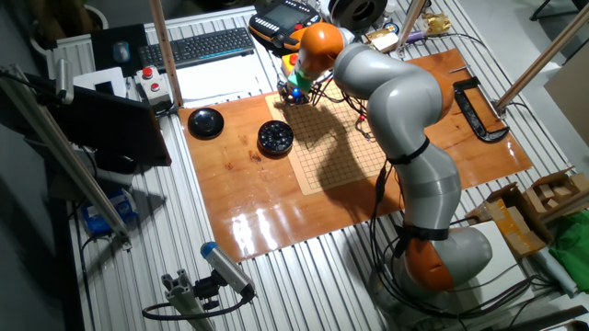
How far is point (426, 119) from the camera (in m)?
0.94
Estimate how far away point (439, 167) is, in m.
0.94
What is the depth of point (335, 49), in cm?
120.5
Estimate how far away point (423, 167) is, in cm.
94.6
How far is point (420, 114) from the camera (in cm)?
92.5
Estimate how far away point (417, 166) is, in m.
0.95
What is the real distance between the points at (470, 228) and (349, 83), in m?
0.47
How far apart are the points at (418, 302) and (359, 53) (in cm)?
69.2
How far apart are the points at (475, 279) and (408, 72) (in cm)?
51.3
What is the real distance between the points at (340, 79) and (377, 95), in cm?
18.7
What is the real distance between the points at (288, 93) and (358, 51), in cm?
47.2
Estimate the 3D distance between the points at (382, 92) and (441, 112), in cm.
14.6
